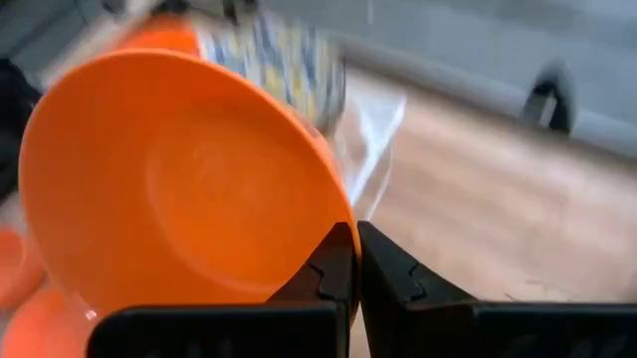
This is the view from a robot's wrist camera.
Q: Taking depth into account, what's the distance between the point at (607, 109) and the point at (293, 44)? A rough figure will do.
A: Roughly 437 millimetres.
Q: Taking depth into account, what's the distance between the point at (210, 182) and the point at (166, 258)? A rough figure will do.
A: Roughly 42 millimetres.
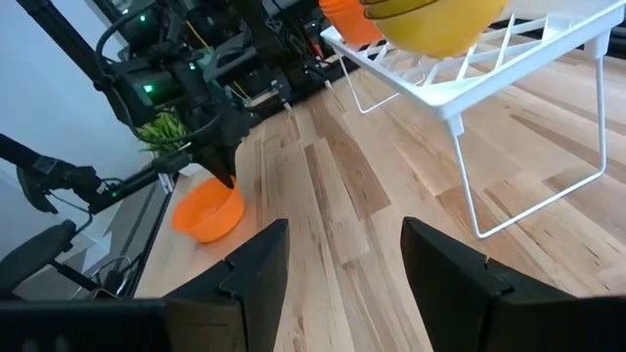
Q: Taking depth into account, what's the distance between the point at (56, 81) and the point at (427, 54)? A rough figure will do.
A: Roughly 3263 millimetres.
Q: Taking depth into account, what's the distance between the point at (34, 33) and the point at (75, 35)? A rough figure will do.
A: Roughly 2665 millimetres.
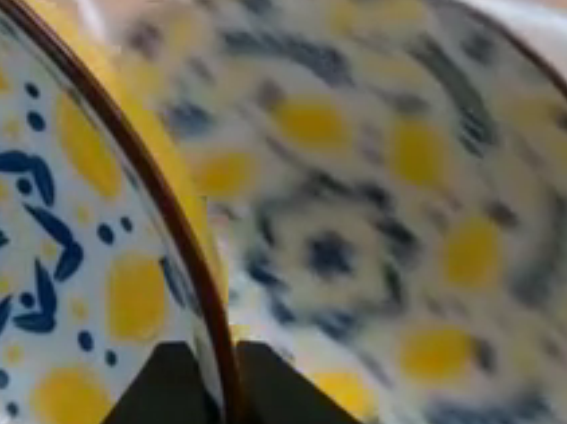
Q: Taking depth into account, what's the distance between the point at (525, 49) and the point at (291, 116)? A rough figure will do.
A: Roughly 54 millimetres.
Q: Taking depth into account, what's the distance between the point at (482, 20) and the point at (433, 205)? A rough figure will do.
A: Roughly 49 millimetres.
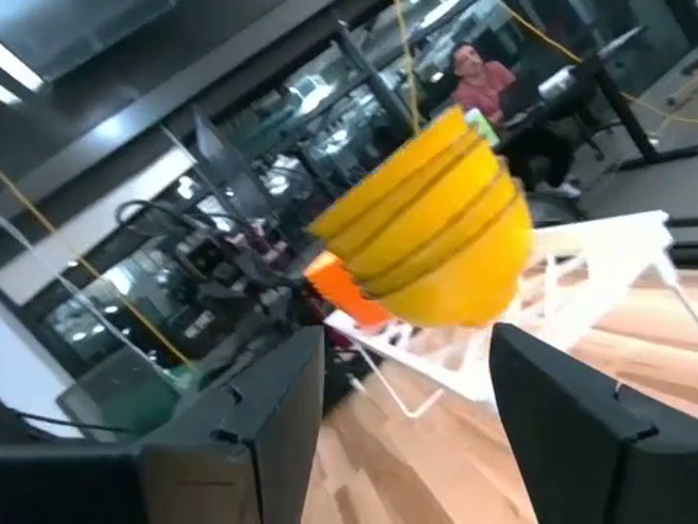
Q: Taking depth into account, what's the distance between the point at (515, 447) and the point at (170, 61)? A rough figure will do.
A: Roughly 3595 millimetres.
Q: Taking depth into account, what's the distance between the point at (438, 53) and the point at (457, 37)? A rough figure will do.
A: Roughly 209 millimetres.
